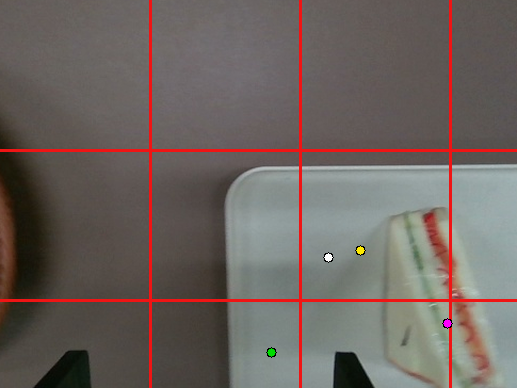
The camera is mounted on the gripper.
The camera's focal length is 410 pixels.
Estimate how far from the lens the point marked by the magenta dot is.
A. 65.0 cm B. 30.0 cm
B. 30.0 cm
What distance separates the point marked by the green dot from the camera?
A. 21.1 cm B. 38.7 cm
B. 38.7 cm
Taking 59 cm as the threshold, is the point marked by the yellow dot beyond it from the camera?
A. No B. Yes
A. No
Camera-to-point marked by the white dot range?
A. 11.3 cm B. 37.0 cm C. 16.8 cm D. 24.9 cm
B. 37.0 cm
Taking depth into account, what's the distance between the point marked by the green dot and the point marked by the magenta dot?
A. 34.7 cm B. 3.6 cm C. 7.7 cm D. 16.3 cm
D. 16.3 cm
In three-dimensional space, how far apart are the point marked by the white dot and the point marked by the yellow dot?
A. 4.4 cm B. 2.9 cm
B. 2.9 cm
